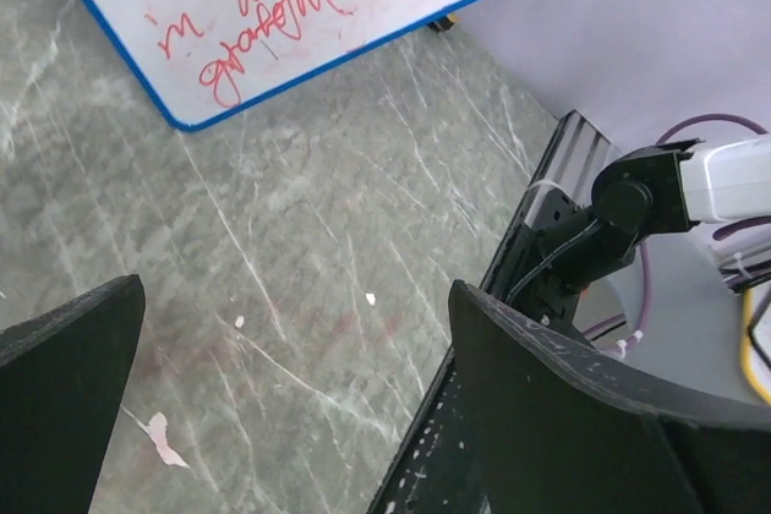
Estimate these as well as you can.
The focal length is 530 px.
Relative to where the hand is now, is the small white rectangular whiteboard located at [233, 11] left or right?
Left
What forward distance along the approach axis separates the fingertips from the small white rectangular whiteboard located at [233, 11]? Roughly is fine.
Roughly 0.24 m
